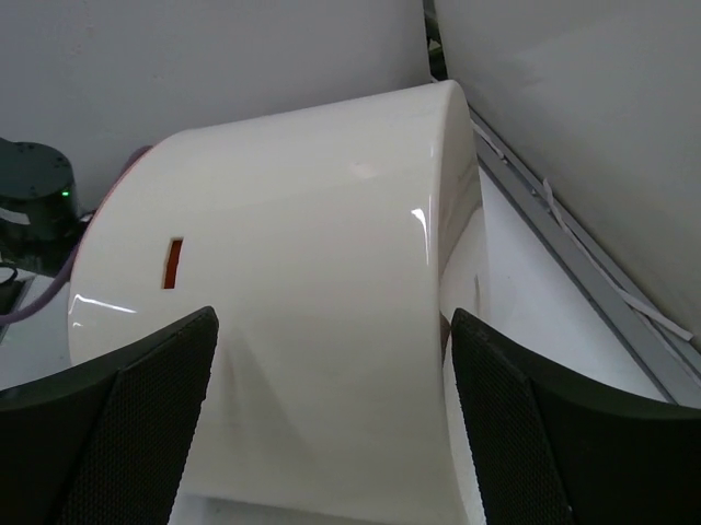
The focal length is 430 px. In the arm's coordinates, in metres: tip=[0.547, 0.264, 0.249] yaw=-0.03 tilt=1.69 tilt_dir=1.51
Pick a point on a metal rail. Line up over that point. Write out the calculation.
Metal rail: at (570, 252)
Going straight down, the gripper lands at: (337, 326)
Gap right in the image ≈ 0.179 m
Gap up in the image ≈ 0.233 m
Image right, in the arm's axes = (cos(yaw), sin(yaw)) = (cos(-0.03), sin(-0.03)) = (1.000, -0.030)
Image up, in the arm's axes = (-sin(yaw), cos(yaw)) = (0.030, 1.000)
Move = gap right * image right + gap up * image up = 0.179 * (1.000, -0.030) + 0.233 * (0.030, 1.000) = (0.186, 0.228) m
New position = tip + move = (0.547, 0.264) + (0.186, 0.228) = (0.733, 0.492) m
Distance to move = sqrt(0.186^2 + 0.228^2) = 0.294 m
Lined up to begin with (within 0.02 m)? 0.294 >= 0.02, so no
